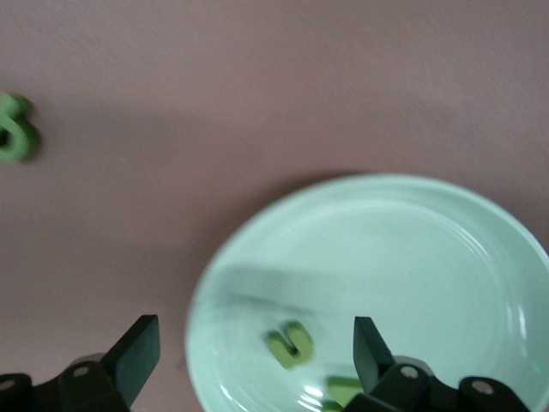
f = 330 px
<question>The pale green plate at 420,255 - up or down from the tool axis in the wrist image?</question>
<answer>Up.</answer>
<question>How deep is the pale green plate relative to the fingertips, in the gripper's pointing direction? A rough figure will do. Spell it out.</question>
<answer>Twenty-two millimetres.</answer>
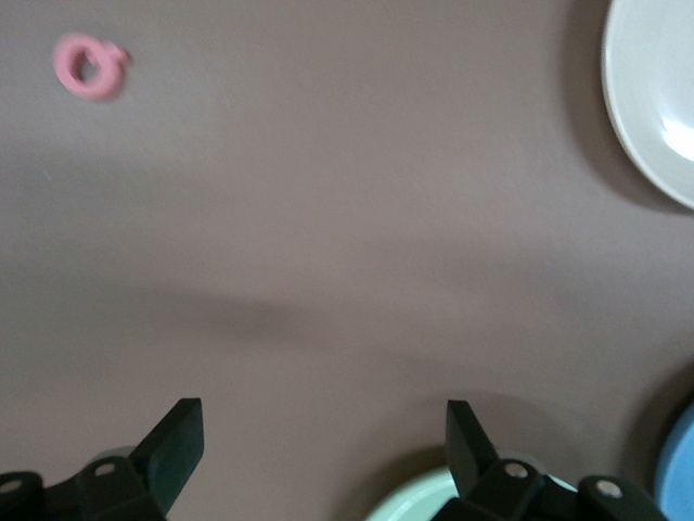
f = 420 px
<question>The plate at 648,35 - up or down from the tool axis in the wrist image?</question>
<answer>Up.</answer>
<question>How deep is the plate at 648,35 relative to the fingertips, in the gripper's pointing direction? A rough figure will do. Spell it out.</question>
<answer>Ninety-five millimetres.</answer>
